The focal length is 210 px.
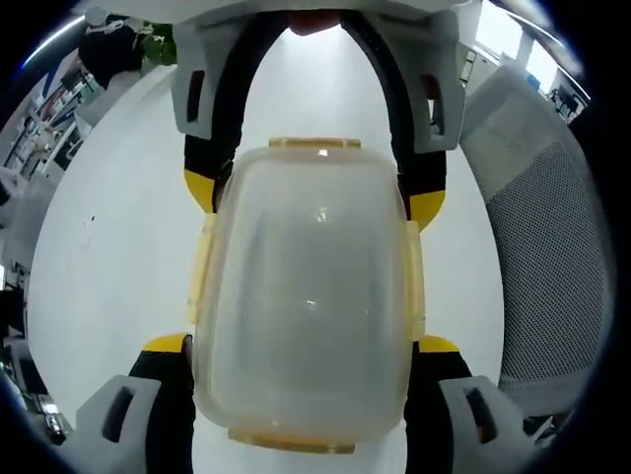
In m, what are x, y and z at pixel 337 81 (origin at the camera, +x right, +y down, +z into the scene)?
(0.049, -0.290, 0.304)

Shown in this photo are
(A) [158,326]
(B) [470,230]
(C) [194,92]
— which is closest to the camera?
(C) [194,92]

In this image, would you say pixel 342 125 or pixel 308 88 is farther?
pixel 308 88

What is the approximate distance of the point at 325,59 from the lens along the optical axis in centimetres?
36.1

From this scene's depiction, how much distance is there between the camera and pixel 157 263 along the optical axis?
181mm

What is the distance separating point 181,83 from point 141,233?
213 millimetres

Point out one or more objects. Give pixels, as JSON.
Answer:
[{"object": "clear plastic food container", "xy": [307, 296]}]

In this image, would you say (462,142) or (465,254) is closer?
(465,254)

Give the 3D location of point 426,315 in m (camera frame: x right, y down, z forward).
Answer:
(0.098, 0.065, 0.149)

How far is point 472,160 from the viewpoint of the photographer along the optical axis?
0.24 metres

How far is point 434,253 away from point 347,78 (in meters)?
0.35

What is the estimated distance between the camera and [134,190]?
22.9cm

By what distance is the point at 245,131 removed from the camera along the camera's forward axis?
0.25 meters

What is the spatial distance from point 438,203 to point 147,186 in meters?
0.34

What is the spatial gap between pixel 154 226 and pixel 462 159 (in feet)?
1.34

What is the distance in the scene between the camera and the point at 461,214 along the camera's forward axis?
184 mm

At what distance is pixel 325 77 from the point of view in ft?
1.02

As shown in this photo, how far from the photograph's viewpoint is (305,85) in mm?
298
